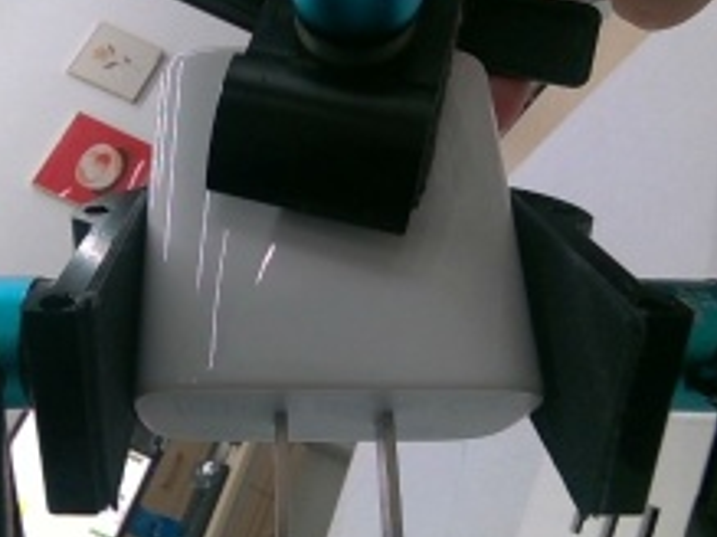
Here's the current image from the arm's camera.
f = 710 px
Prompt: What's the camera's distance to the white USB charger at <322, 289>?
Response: 3.2 in

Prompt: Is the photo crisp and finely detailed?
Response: No, it looks soft and grainy, with little fine detail in the background.

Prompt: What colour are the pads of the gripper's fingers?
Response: Black

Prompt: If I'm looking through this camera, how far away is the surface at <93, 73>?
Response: 135.0 in

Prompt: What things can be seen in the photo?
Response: A white plug with two metal prongs is held by black gripper fingers with teal parts, with a red square and a pale square on the wall behind, part of a hand at the top, and some blurry items below.

